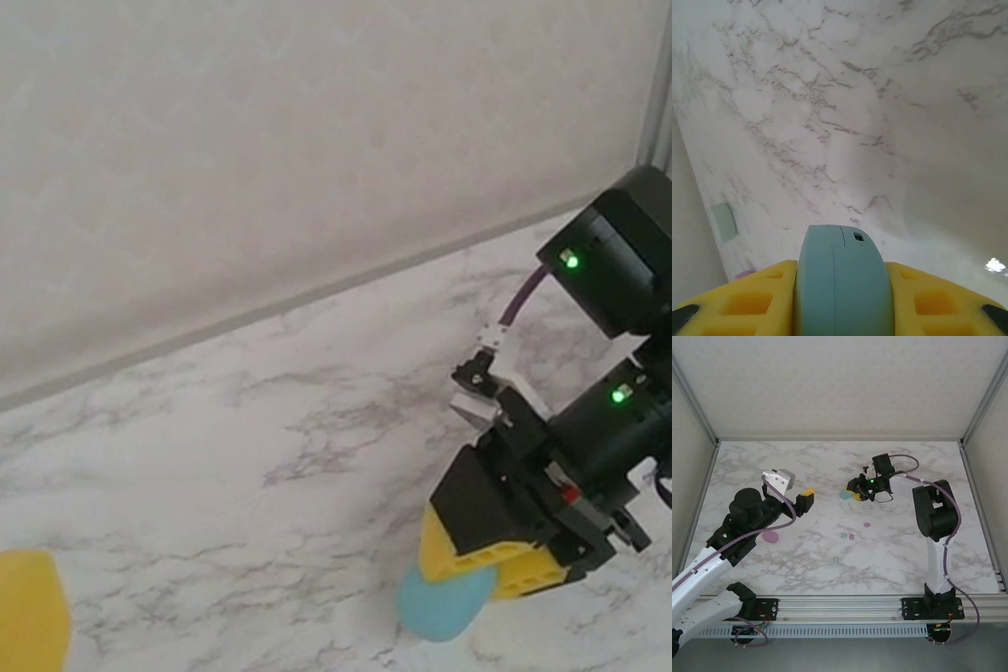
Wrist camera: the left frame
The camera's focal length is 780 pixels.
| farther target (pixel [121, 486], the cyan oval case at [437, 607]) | pixel [121, 486] |
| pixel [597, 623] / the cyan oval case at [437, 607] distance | 11 centimeters |
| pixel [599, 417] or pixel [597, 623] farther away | pixel [597, 623] |
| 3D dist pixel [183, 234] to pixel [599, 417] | 38 centimeters |
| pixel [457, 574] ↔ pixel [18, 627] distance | 32 centimeters |
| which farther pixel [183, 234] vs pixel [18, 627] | pixel [183, 234] |
